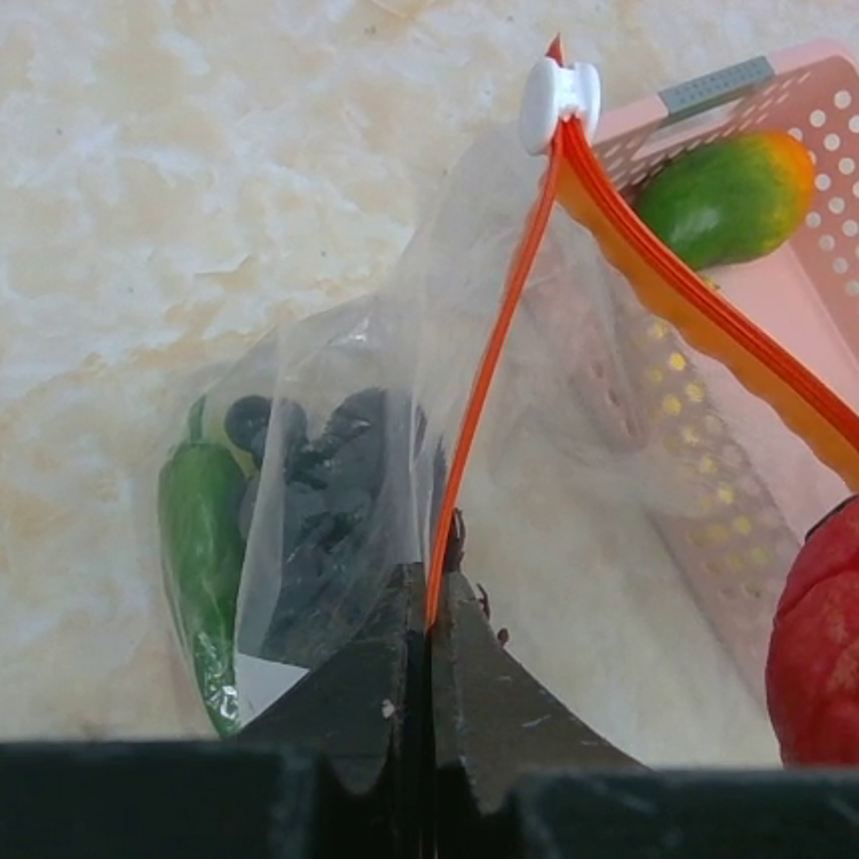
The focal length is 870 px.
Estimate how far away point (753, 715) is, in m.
0.413
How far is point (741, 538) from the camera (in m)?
0.384
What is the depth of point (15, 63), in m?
0.349
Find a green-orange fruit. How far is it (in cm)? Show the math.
Pixel: (721, 205)
Edges: (710, 146), (748, 260)
Apparent size = sqrt((748 - 710)^2 + (260 - 146)^2) = 120 px
True size ≈ 5.9 cm
Distance = focal length * true size / apparent size = 870 * 5.9 / 120 = 42.8 cm
